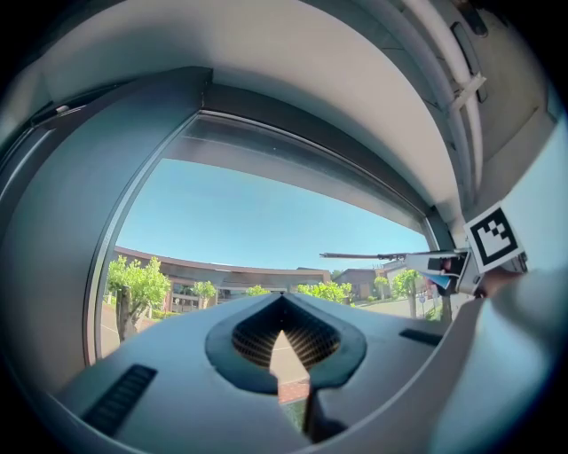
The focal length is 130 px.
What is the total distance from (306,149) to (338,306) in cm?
47.3

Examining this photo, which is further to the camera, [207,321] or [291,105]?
[291,105]

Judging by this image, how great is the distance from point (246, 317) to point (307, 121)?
50.2 cm

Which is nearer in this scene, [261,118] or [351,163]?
[261,118]

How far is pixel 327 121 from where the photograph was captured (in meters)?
0.376

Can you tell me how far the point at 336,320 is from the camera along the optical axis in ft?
0.201

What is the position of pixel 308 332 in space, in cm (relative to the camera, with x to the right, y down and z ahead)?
(1.6, 6.7, 7.1)

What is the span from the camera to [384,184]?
1.837 feet

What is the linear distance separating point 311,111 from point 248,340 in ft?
1.762

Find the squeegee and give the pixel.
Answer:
[374, 256]

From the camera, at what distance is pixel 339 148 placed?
1.389 ft

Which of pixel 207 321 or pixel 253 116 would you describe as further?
pixel 253 116

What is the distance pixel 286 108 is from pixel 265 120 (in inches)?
3.04

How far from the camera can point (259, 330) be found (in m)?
0.074

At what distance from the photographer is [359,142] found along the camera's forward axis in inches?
17.14

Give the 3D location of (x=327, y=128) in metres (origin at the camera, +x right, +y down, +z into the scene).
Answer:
(0.155, -0.344, 0.385)

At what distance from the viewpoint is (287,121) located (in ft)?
1.137

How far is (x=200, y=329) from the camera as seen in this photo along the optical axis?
0.164 ft
